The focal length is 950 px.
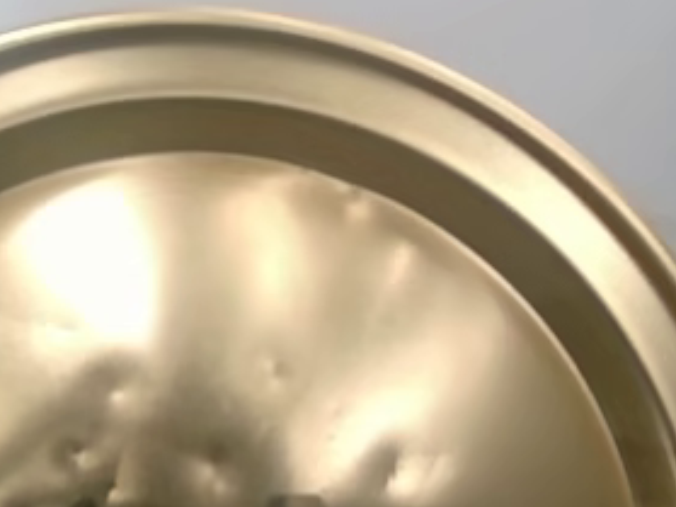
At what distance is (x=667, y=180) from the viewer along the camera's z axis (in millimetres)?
519

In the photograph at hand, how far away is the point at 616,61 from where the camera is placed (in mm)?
515

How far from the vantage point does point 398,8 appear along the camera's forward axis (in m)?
0.490

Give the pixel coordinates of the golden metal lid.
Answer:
(253, 275)

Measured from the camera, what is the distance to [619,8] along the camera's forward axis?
0.516 meters

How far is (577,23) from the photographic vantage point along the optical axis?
51.0 centimetres

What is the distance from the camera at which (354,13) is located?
1.590 feet

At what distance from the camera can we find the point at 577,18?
0.511 m

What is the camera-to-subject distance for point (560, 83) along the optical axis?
0.507 metres
